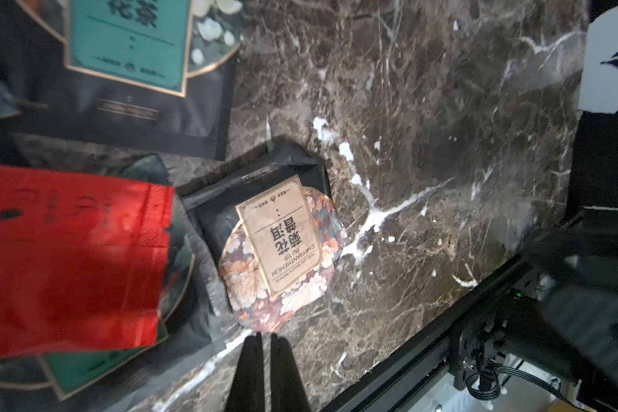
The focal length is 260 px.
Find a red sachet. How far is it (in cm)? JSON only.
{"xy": [41, 249], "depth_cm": 7.3}
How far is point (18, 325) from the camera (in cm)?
7.2
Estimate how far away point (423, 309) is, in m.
0.223
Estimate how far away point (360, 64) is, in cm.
15.0
